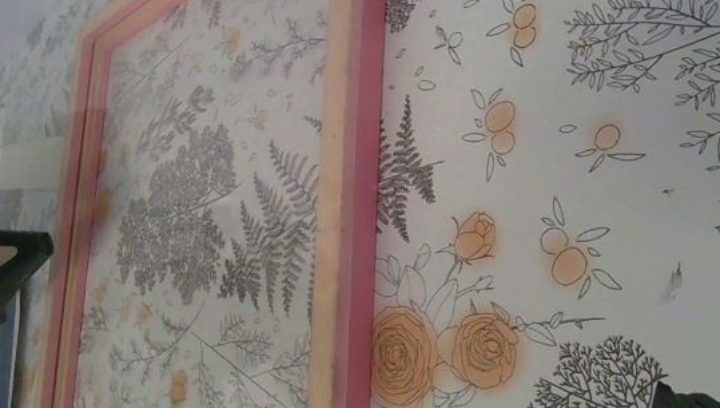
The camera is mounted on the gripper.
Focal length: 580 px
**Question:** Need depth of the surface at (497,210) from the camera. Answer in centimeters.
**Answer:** 20.0 centimetres

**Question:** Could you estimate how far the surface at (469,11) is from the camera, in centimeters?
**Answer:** 22.6 centimetres

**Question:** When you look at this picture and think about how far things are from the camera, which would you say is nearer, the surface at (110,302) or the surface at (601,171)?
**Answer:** the surface at (601,171)

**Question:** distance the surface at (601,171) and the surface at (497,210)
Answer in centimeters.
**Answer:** 3.9 centimetres

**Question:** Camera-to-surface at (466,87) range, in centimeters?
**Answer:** 22.0 centimetres

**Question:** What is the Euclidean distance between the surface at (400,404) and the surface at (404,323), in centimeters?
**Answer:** 3.1 centimetres

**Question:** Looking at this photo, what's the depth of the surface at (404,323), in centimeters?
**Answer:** 22.3 centimetres

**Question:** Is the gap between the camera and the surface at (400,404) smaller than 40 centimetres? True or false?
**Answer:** true

